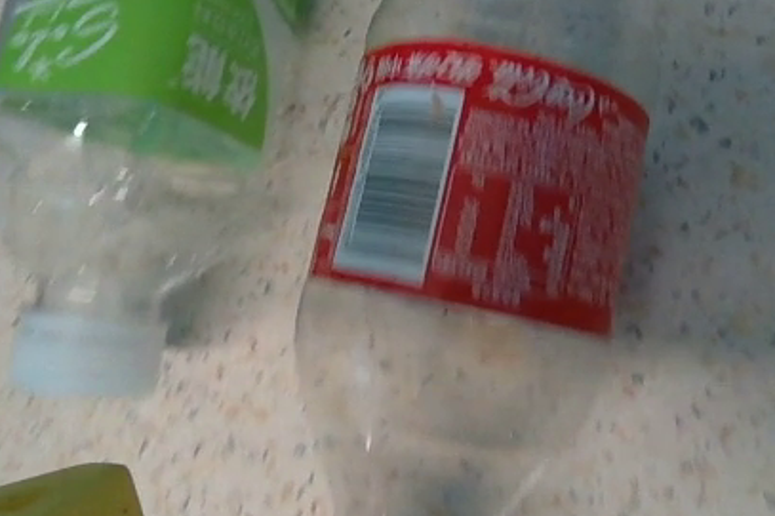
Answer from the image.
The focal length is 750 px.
Gripper direction (vertical, image) to get away from the red-labelled bottle: down.
best vertical move in the frame to get closer to the red label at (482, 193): up
